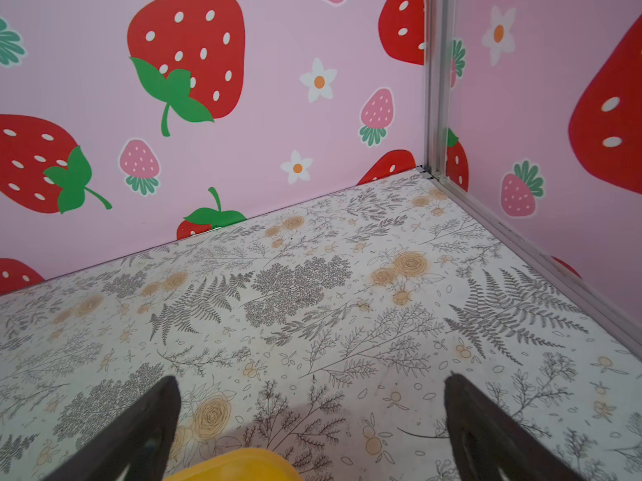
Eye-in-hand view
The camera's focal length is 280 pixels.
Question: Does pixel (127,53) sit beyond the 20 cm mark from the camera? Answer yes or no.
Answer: Yes

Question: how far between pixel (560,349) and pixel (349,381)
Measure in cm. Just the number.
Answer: 19.3

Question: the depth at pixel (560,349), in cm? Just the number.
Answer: 25.8

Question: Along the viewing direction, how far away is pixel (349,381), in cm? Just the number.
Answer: 27.4

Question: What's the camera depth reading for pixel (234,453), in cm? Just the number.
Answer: 18.7

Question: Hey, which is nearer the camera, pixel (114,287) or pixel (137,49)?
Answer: pixel (137,49)

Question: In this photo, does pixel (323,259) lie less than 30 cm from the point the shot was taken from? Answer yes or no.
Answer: No

